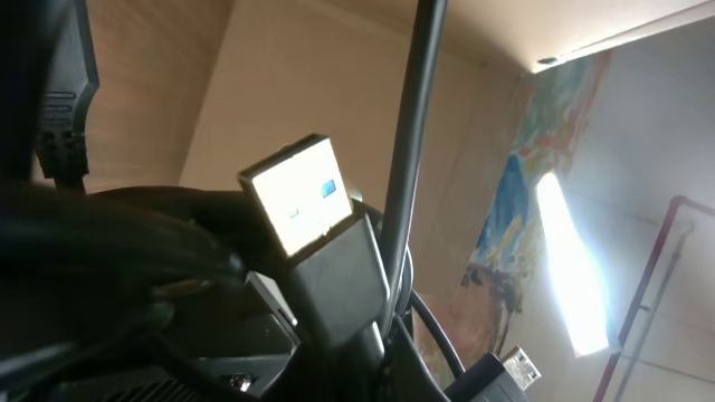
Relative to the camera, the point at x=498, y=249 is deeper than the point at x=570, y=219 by 2 ft.
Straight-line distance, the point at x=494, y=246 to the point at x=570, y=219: 2 ft.
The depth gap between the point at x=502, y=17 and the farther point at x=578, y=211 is 5 ft.
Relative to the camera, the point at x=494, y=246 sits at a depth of 8 ft.
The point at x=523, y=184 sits 8 ft from the camera.
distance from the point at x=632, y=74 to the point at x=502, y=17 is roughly 7 ft
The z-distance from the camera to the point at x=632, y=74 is 7 ft.
